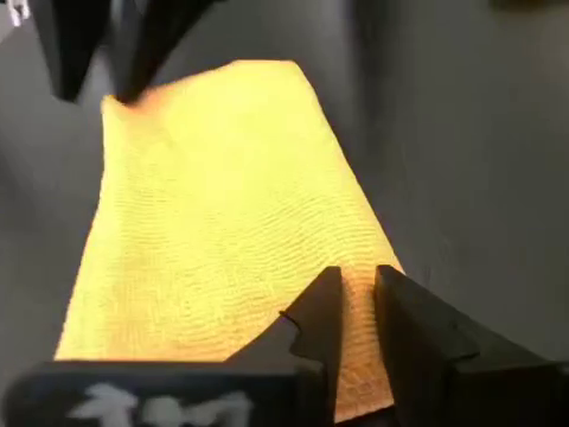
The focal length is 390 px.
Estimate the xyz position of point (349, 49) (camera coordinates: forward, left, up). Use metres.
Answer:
(0.242, -0.041, 0.105)

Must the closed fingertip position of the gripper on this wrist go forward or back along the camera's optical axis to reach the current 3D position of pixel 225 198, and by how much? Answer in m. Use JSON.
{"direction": "forward", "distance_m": 0.041}

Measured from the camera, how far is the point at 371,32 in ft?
0.814

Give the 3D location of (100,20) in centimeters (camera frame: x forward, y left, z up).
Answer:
(21.1, 9.7, 10.1)

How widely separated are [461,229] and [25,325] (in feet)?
0.591

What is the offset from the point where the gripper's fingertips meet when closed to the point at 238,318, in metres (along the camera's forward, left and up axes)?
(0.012, 0.034, -0.013)

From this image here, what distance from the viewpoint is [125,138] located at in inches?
6.62

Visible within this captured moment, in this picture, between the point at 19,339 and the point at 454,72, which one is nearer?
the point at 19,339

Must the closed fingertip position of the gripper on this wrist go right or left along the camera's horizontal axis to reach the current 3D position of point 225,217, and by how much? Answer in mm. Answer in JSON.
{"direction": "left", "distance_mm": 42}

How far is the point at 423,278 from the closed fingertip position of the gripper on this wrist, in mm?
42

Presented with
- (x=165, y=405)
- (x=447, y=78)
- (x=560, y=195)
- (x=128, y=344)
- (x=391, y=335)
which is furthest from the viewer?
(x=447, y=78)

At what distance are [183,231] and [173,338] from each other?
0.039m

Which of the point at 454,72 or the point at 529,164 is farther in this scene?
the point at 454,72

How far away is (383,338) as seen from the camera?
0.095 meters

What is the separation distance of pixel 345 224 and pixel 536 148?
0.101 meters

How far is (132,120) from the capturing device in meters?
0.176

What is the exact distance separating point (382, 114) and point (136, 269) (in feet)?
0.452

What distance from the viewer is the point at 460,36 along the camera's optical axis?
0.736 feet

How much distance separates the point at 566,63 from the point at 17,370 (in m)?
0.287

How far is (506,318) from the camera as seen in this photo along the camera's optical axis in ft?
0.393

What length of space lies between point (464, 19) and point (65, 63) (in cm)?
22.8

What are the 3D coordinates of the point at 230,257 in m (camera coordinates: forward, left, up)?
(0.133, 0.018, -0.015)

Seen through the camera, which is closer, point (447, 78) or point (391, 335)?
point (391, 335)

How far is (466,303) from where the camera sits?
126 millimetres

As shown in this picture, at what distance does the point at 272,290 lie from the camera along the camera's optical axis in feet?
0.403

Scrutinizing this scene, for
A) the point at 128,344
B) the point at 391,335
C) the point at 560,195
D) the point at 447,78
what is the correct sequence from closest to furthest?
1. the point at 391,335
2. the point at 128,344
3. the point at 560,195
4. the point at 447,78

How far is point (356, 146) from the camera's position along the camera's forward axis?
186 millimetres
